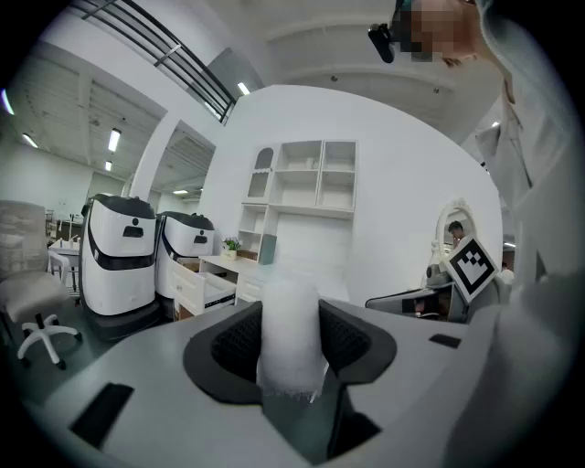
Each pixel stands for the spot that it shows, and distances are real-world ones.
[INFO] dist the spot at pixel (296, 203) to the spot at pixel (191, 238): 1.07 m
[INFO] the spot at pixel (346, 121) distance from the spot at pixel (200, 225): 1.93 m
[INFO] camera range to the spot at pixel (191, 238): 1.15 m
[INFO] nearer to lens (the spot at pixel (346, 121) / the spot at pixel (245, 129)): the spot at pixel (346, 121)
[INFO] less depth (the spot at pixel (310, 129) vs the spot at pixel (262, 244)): the spot at pixel (262, 244)
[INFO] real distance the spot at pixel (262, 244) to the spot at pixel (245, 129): 1.88 m
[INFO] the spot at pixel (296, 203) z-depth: 1.32 m
